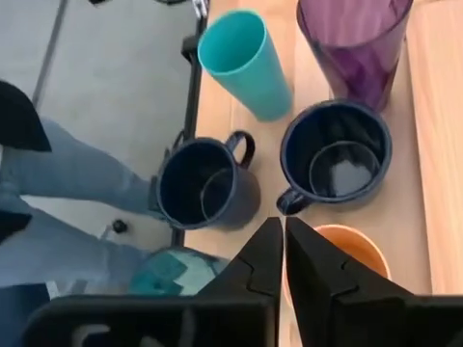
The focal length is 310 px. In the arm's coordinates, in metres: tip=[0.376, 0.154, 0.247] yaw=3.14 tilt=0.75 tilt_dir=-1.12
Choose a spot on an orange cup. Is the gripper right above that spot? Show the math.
Orange cup: at (346, 237)
Where the gripper would land: (353, 256)
Error right in the picture ≈ 0.004 m
Error up in the picture ≈ 0.010 m
Picture right, in the arm's axes = (cos(yaw), sin(yaw)) = (cos(3.14), sin(3.14)) = (-1.000, 0.002)
Picture up, in the arm's axes = (-sin(yaw), cos(yaw)) = (-0.002, -1.000)
Move = error right × picture right + error up × picture up = 0.004 × (-1.000, 0.002) + 0.010 × (-0.002, -1.000) = (-0.004, -0.010) m
Goal = tip + move = (0.376, 0.154) + (-0.004, -0.010) = (0.372, 0.144) m
Distance to move = √((-0.004)² + (-0.010)²) = 0.011 m
Lined up (within 0.02 m)? 0.011 < 0.02, so yes
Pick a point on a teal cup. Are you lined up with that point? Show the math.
Teal cup: at (236, 53)
Where the gripper would land: (353, 256)
Error right in the picture ≈ -0.107 m
Error up in the picture ≈ 0.230 m
Picture right, in the arm's axes = (cos(yaw), sin(yaw)) = (cos(3.14), sin(3.14)) = (-1.000, 0.002)
Picture up, in the arm's axes = (-sin(yaw), cos(yaw)) = (-0.002, -1.000)
Move = error right × picture right + error up × picture up = -0.107 × (-1.000, 0.002) + 0.230 × (-0.002, -1.000) = (0.107, -0.230) m
Goal = tip + move = (0.376, 0.154) + (0.107, -0.230) = (0.483, -0.076) m
Distance to move = √(0.107² + (-0.230)²) = 0.254 m
Lined up (within 0.02 m)? 0.254 ≥ 0.02, so no
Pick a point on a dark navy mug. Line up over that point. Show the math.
Dark navy mug: at (338, 143)
Where the gripper would land: (353, 256)
Error right in the picture ≈ -0.009 m
Error up in the picture ≈ 0.130 m
Picture right, in the arm's axes = (cos(yaw), sin(yaw)) = (cos(3.14), sin(3.14)) = (-1.000, 0.002)
Picture up, in the arm's axes = (-sin(yaw), cos(yaw)) = (-0.002, -1.000)
Move = error right × picture right + error up × picture up = -0.009 × (-1.000, 0.002) + 0.130 × (-0.002, -1.000) = (0.009, -0.130) m
Goal = tip + move = (0.376, 0.154) + (0.009, -0.130) = (0.385, 0.024) m
Distance to move = √(0.009² + (-0.130)²) = 0.130 m
Lined up already (within 0.02 m)? 0.130 ≥ 0.02, so no
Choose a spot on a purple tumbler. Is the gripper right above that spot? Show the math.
Purple tumbler: at (352, 29)
Where the gripper would land: (353, 256)
Error right in the picture ≈ 0.024 m
Error up in the picture ≈ 0.208 m
Picture right, in the arm's axes = (cos(yaw), sin(yaw)) = (cos(3.14), sin(3.14)) = (-1.000, 0.002)
Picture up, in the arm's axes = (-sin(yaw), cos(yaw)) = (-0.002, -1.000)
Move = error right × picture right + error up × picture up = 0.024 × (-1.000, 0.002) + 0.208 × (-0.002, -1.000) = (-0.024, -0.208) m
Goal = tip + move = (0.376, 0.154) + (-0.024, -0.208) = (0.352, -0.054) m
Distance to move = √((-0.024)² + (-0.208)²) = 0.209 m
Lined up (within 0.02 m)? 0.209 ≥ 0.02, so no
